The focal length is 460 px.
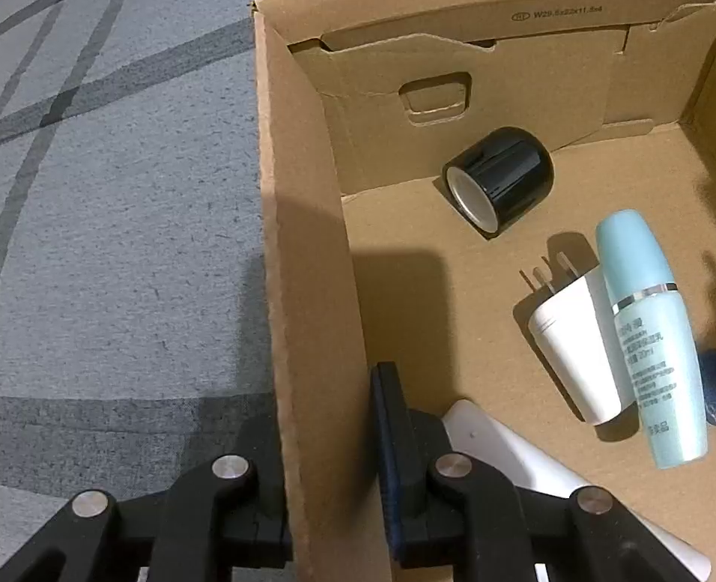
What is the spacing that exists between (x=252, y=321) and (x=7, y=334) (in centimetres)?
17.1

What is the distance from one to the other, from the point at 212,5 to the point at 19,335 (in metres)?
0.314

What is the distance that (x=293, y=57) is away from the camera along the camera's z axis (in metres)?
0.146

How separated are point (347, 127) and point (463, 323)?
9.6cm

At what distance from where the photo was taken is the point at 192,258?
229 millimetres

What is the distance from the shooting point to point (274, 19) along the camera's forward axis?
13.2cm

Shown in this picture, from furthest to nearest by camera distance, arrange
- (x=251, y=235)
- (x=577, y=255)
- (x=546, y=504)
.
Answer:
(x=251, y=235) > (x=577, y=255) > (x=546, y=504)

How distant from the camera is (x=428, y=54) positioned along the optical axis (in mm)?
155

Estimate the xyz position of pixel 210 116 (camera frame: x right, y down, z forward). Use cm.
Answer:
(-9.5, -11.3, 27.3)

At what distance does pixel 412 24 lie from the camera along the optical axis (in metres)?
0.141

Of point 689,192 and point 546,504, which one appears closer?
point 546,504

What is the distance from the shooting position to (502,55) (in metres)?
0.158

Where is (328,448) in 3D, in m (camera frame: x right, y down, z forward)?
(-0.006, 0.031, 0.088)

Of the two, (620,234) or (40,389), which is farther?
(40,389)

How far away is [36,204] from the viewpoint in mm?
273

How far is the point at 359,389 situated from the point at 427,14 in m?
0.124

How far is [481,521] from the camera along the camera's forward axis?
67 millimetres

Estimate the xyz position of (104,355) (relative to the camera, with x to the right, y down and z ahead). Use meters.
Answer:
(-0.130, 0.035, 0.212)

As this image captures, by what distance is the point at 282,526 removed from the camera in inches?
2.85

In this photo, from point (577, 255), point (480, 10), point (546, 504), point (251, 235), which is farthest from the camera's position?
point (251, 235)

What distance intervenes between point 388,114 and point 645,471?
18.2cm

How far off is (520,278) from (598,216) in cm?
5.2

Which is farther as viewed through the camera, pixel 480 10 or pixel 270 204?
pixel 480 10
